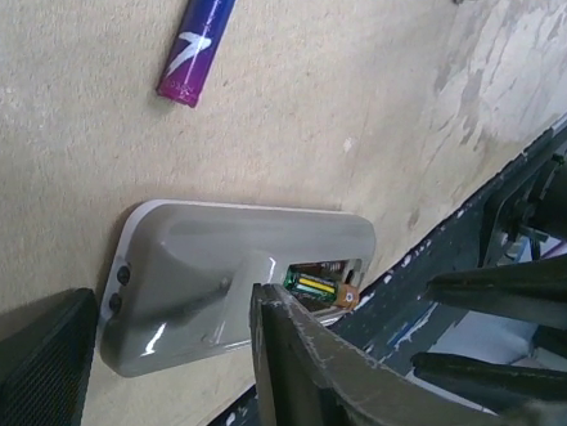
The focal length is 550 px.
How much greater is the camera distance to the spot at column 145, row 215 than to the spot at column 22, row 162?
30 millimetres.
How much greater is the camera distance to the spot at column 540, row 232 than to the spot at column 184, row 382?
276 millimetres.
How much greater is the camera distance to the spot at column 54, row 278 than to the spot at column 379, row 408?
60 millimetres.
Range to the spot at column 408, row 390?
Approximately 84 millimetres.
